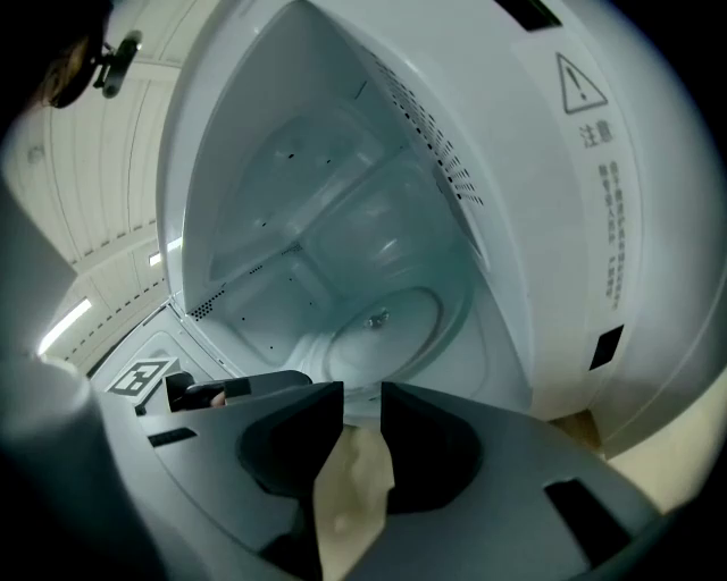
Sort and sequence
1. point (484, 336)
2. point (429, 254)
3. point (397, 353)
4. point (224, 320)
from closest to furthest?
point (484, 336) < point (397, 353) < point (224, 320) < point (429, 254)

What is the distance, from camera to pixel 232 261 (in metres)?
0.194

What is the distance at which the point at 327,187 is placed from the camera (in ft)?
0.741

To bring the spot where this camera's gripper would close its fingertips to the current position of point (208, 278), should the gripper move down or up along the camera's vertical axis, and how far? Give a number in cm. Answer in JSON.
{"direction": "up", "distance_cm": 7.4}

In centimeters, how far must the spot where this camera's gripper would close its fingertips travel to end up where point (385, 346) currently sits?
8.8

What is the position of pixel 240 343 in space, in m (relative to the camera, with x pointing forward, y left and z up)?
(0.211, 0.170, -0.065)

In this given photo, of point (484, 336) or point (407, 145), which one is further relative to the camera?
point (407, 145)

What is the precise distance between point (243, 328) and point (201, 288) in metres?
0.094

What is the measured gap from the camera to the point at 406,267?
0.296 m

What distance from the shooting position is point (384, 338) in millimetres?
201

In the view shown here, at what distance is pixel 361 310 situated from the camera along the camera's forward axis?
30.7 cm

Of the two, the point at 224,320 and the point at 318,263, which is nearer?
the point at 224,320

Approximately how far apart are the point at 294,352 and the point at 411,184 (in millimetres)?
328

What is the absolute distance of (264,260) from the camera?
27.9cm

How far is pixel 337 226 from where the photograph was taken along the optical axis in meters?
0.306

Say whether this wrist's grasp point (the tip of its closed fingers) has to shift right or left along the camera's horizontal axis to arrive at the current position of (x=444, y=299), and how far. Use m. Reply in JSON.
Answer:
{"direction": "right", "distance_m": 0.099}

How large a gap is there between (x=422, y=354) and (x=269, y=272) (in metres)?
0.280

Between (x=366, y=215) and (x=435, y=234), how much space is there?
0.119 m

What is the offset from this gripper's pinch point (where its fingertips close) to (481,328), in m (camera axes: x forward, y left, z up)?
(0.010, -0.101, 0.029)

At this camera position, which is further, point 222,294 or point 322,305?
point 322,305

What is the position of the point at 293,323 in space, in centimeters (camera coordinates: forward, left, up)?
(29.9, 12.1, -4.8)

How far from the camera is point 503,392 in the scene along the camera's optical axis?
72mm

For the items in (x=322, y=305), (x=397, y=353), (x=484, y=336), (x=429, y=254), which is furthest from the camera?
(x=322, y=305)

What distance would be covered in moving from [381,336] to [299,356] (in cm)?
15.4

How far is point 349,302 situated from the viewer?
0.363 metres

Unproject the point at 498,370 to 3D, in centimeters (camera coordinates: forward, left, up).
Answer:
(8.3, -8.4, -4.4)

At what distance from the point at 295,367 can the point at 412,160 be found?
362 millimetres
